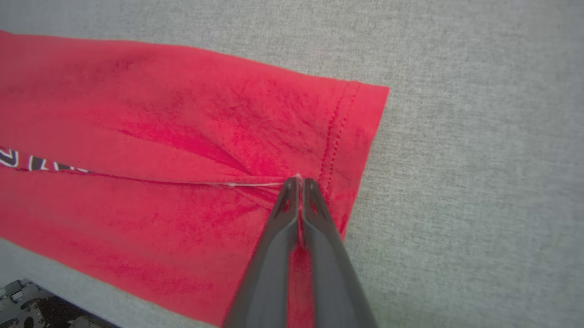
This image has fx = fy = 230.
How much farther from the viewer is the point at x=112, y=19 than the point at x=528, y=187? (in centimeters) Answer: 6.4 cm
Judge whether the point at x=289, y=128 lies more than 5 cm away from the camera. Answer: yep
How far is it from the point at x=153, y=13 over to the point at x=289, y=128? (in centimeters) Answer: 14.1 cm
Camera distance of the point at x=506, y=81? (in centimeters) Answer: 10.7 cm
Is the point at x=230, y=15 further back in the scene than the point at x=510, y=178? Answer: yep
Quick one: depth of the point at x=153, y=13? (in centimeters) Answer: 15.5 cm
